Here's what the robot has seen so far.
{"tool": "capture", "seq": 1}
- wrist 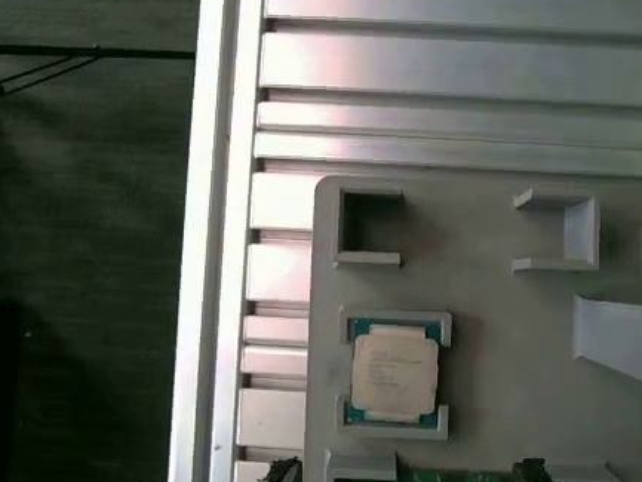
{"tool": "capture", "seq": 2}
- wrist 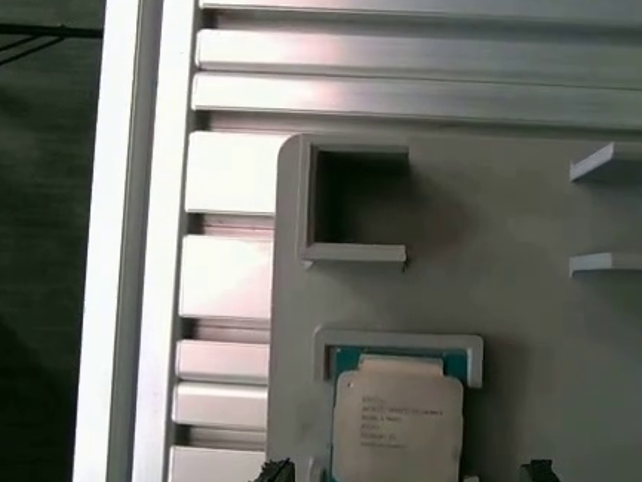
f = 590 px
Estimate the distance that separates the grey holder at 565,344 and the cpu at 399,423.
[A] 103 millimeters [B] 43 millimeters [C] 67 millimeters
C
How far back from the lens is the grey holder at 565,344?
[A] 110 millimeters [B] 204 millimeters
B
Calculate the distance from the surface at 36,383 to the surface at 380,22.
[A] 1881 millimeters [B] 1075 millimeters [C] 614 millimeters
B
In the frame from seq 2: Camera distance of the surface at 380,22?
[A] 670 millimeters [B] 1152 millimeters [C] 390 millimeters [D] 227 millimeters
D
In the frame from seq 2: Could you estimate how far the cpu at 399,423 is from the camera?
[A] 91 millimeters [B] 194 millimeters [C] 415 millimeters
B
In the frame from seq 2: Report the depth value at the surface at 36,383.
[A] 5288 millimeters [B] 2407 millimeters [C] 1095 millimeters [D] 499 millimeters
C
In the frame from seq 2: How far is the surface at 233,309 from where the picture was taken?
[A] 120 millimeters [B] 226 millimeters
B
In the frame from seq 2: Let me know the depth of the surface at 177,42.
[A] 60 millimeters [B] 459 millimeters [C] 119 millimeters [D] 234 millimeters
D
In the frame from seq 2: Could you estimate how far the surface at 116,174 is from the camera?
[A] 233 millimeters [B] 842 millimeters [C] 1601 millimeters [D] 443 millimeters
A
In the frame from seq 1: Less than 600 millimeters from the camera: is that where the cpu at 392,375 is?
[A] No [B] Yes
B
